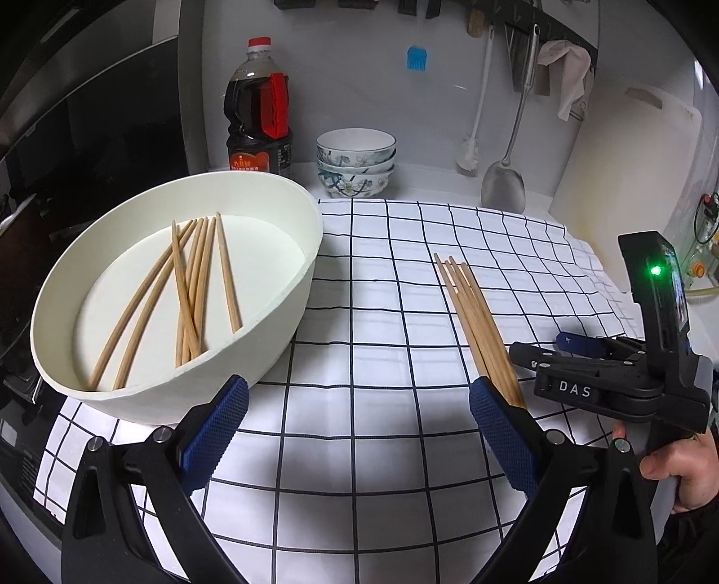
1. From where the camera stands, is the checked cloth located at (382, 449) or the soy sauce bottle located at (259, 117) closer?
checked cloth
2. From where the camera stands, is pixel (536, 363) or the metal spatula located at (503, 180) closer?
pixel (536, 363)
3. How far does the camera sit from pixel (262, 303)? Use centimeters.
21
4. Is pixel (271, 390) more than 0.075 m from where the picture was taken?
yes
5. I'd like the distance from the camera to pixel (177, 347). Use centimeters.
17
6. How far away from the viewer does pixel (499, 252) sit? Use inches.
14
